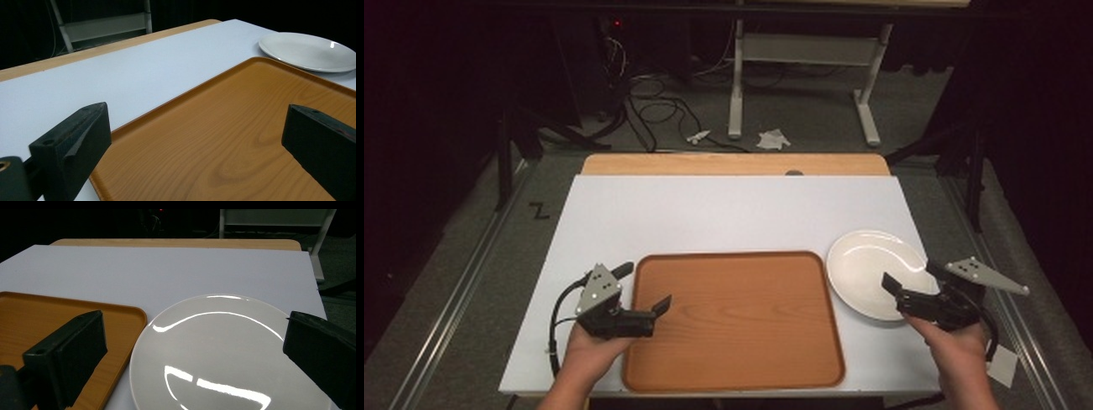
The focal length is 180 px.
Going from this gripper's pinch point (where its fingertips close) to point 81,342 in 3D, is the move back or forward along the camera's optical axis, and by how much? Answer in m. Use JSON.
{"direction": "back", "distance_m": 0.044}

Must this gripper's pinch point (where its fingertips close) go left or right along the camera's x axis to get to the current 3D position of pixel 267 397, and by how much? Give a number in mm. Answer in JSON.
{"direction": "right", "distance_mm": 76}

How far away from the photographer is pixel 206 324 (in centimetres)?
25.1

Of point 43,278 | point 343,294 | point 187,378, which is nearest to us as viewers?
point 187,378

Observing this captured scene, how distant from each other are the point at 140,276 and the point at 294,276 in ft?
0.930

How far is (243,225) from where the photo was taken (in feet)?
5.124

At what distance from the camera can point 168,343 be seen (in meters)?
0.234

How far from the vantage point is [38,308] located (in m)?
0.340

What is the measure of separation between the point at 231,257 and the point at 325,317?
202 millimetres

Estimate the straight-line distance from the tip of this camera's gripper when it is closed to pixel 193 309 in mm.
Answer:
154

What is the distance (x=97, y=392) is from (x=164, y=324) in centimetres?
11.3

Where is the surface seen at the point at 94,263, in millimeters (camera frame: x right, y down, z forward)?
(-206, -115, 451)

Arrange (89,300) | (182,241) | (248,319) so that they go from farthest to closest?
1. (182,241)
2. (89,300)
3. (248,319)

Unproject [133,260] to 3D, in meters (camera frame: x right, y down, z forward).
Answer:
(-0.104, -0.116, 0.432)

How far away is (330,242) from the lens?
1607 mm

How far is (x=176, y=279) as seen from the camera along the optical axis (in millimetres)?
350

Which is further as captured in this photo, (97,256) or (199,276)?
(97,256)

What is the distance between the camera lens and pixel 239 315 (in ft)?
0.832

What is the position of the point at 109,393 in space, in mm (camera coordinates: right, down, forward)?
(-73, 91, 195)

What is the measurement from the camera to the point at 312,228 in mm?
1398

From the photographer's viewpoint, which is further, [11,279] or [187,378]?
[11,279]

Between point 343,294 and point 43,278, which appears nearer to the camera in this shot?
point 43,278

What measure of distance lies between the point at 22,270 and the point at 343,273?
178.8cm

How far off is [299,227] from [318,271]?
1.376 ft

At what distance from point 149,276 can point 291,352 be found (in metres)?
0.317

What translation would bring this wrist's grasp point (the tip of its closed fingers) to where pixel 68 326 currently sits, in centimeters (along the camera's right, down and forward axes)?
(-5.2, 0.0, -4.0)

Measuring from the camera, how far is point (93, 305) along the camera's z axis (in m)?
0.309
